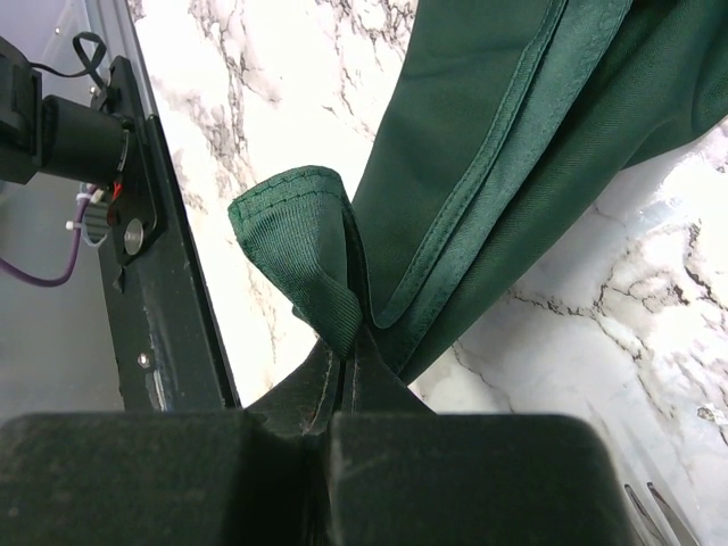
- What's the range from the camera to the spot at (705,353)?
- 13.8 centimeters.
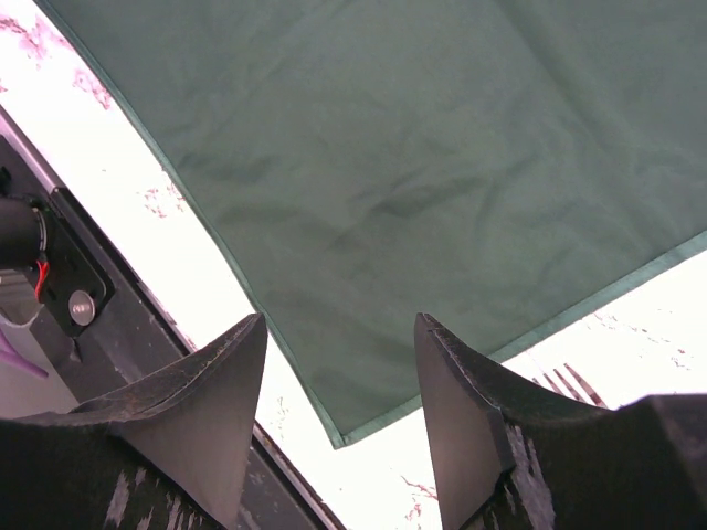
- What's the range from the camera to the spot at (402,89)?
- 25.7 centimeters.
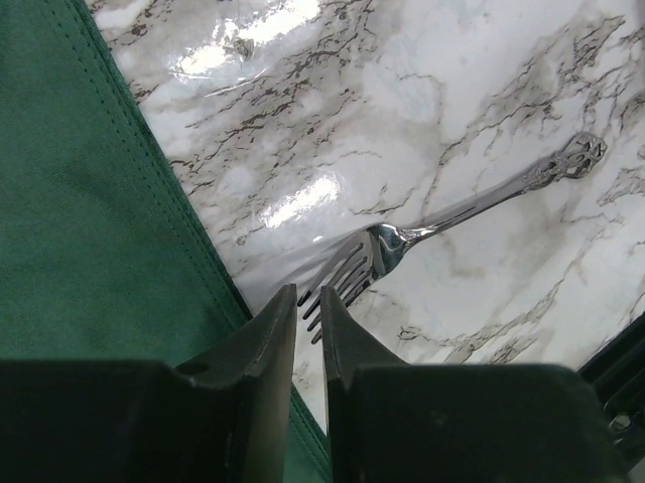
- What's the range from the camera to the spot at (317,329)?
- 18.2 centimeters.
